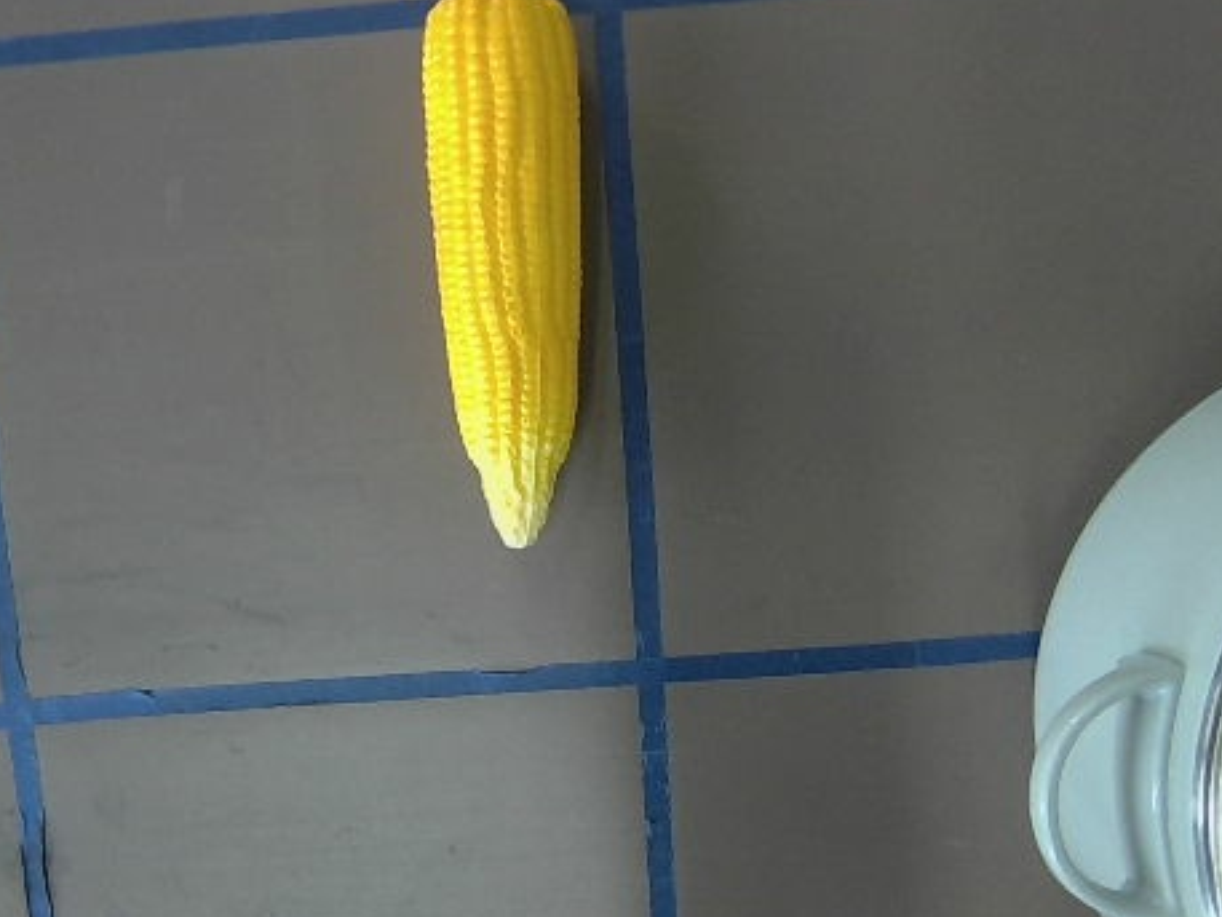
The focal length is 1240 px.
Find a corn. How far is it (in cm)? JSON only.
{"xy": [501, 38], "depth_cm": 39.0}
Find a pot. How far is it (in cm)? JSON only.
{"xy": [1207, 768], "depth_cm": 31.6}
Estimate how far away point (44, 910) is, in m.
0.480
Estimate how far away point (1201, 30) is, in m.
0.422
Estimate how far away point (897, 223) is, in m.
0.435
